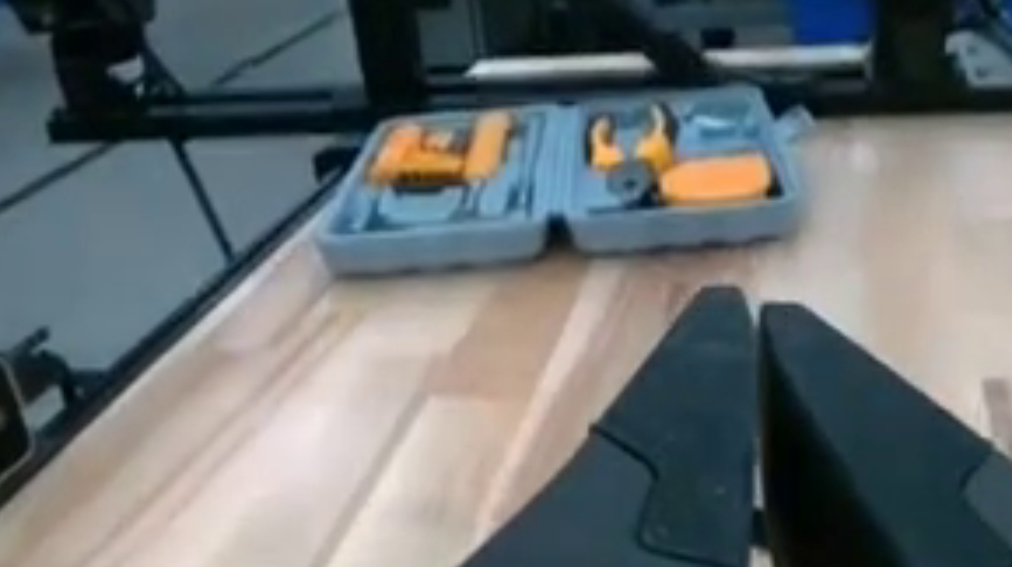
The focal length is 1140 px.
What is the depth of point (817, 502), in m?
0.080
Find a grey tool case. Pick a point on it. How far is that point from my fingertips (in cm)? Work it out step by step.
Where the fingertips would meet: pixel (760, 342), depth ~ 10.9 cm
Grey tool case: pixel (407, 225), depth ~ 59.2 cm
Forward = object depth - fingertip depth = 59.2 - 10.9 = 48.3 cm
Right of the fingertips ~ -13.7 cm
Down from the fingertips ~ 2.1 cm
Straight-line distance = sqrt(forward**2 + right**2 + down**2) = sqrt(48.3**2 + (-13.7)**2 + 2.1**2) = 50.2 cm
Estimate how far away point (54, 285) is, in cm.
242.8
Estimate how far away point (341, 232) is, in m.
0.587
